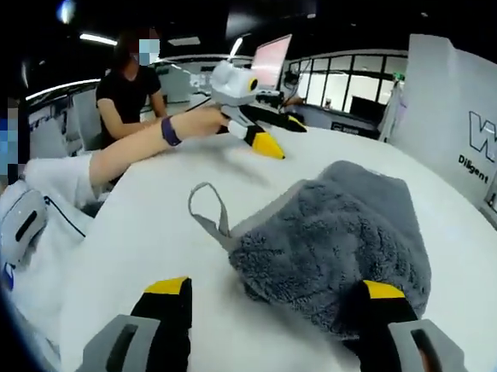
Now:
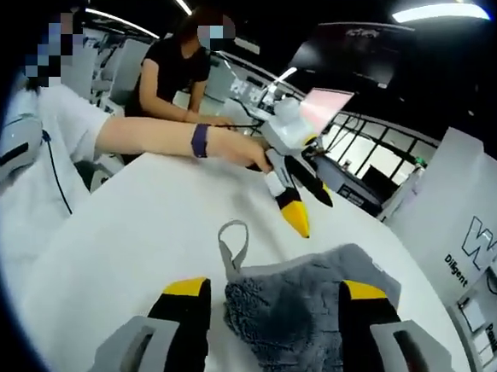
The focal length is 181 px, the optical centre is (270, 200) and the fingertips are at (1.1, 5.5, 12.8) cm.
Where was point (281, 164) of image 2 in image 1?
[237, 113]
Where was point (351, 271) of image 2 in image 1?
[349, 185]
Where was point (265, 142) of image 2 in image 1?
[217, 103]
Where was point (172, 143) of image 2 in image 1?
[149, 146]
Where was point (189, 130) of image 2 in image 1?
[157, 128]
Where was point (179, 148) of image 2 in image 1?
[156, 146]
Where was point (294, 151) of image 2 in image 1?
[244, 99]
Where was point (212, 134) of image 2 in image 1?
[175, 121]
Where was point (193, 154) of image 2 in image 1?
[169, 145]
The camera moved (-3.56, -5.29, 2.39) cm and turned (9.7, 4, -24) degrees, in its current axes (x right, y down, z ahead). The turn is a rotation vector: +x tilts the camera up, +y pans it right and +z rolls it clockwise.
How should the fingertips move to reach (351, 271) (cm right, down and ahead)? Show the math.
Same point in image 1: (349, 185)
Lens distortion: too large to triangulate
Depth by eye ≈ 25.0 cm
Right of the camera ≈ 12.8 cm
Down from the camera ≈ 11.3 cm
Offset = (right, down, depth) - fingertips = (12.8, 11.3, 25.0) - (1.1, 5.5, 12.8) = (11.7, 5.8, 12.2) cm
Would closing now pinch that exact spot? no
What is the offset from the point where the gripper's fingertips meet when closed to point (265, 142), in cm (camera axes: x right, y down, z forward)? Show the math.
Same point in image 1: (217, 103)
Lens distortion: significant, but it mostly cancels in the depth
Corrected for the turn = (217, 103) rotated by (-9.7, -4, 24) degrees = (244, 123)
Disparity in x = 244 - 265 = -21 px
Pixels from centre = 244 - 270 = -26 px
Depth = (focal length · move right - pixels from centre · move ahead) / disparity = (181 · (-3.56) - (-26) · 2.39) / (-21) = (-644.36 - (-62.14)) / (-21) = -582.22 / (-21) = 27.7 cm
Right of the camera ≈ -0.9 cm
Down from the camera ≈ -9.3 cm
Offset = (right, down, depth) - fingertips = (-0.9, -9.3, 27.7) - (1.1, 5.5, 12.8) = (-2.0, -14.8, 14.9) cm
Would closing now pinch that exact spot? no
